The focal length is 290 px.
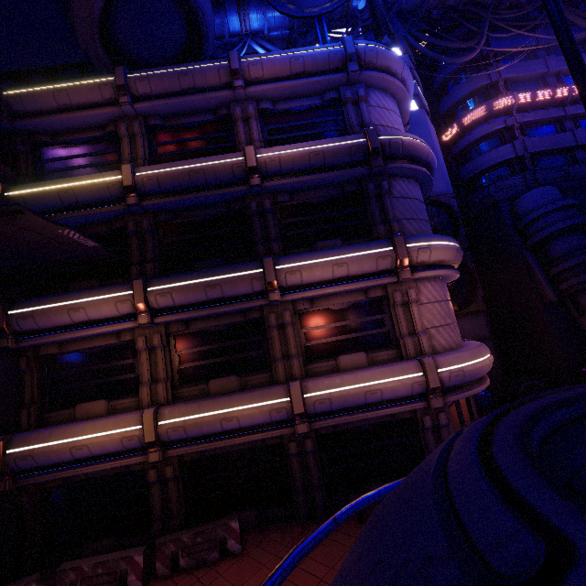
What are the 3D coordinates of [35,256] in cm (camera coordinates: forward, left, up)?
(934, 822, 115)

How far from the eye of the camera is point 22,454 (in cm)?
970

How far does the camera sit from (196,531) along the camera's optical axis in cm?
909

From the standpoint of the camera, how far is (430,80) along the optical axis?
30.7 metres

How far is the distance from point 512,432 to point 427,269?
1047 centimetres

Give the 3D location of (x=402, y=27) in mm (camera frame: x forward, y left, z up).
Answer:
(23844, -8904, 21571)

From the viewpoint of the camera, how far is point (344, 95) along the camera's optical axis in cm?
1319

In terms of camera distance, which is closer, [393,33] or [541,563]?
[541,563]

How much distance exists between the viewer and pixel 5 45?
1534 cm

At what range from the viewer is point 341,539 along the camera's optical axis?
8.84 metres

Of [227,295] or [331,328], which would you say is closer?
[227,295]

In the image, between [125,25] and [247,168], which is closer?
[247,168]

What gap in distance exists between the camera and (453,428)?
11.5 meters

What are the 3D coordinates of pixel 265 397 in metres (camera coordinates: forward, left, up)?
(10.17, 0.97, -3.64)

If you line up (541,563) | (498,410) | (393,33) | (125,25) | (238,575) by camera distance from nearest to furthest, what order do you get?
1. (541,563)
2. (498,410)
3. (238,575)
4. (125,25)
5. (393,33)

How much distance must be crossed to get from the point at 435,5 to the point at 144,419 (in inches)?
1391

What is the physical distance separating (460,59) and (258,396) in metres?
29.7

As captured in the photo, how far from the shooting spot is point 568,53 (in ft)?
4.99

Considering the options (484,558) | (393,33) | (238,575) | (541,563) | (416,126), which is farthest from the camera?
(416,126)

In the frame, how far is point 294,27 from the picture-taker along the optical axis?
2361cm

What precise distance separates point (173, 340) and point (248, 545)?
7.37 meters

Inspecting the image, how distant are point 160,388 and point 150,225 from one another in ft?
21.2

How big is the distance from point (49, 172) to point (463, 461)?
1730cm
